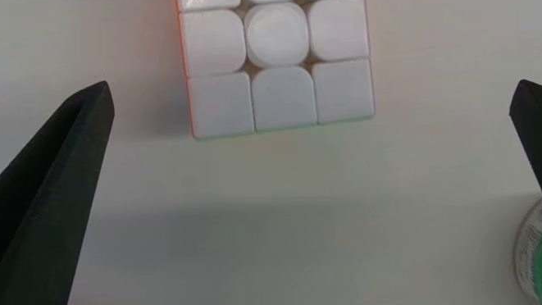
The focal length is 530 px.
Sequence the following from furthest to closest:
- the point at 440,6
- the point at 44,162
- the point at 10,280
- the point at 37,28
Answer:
the point at 440,6 → the point at 37,28 → the point at 44,162 → the point at 10,280

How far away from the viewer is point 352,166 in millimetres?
221

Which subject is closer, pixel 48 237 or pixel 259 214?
pixel 48 237

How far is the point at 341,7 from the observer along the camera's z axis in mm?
156

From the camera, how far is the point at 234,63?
0.505 ft

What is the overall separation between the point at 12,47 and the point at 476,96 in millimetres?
188

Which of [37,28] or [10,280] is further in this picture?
[37,28]

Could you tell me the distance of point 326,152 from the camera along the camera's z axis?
219 millimetres

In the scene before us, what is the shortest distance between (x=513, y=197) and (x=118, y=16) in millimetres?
184

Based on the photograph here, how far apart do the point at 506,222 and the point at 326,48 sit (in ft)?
0.434

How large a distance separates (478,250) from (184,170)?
0.435 feet

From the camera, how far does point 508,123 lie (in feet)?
0.749

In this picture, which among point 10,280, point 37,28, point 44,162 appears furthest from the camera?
point 37,28

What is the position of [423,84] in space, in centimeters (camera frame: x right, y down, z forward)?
(6.4, -2.9, 22.1)

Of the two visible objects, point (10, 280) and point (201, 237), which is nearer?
point (10, 280)

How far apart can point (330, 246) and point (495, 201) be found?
0.076m

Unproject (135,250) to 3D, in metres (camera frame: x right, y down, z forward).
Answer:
(-0.054, 0.039, 0.213)

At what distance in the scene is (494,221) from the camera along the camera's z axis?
0.233m

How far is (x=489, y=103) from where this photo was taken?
0.226m

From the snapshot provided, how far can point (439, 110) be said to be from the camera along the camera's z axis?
8.79 inches

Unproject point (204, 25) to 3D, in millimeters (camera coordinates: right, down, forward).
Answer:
(-19, -37, 151)

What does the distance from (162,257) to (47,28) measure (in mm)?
99

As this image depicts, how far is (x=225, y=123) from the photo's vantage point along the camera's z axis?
15.6cm
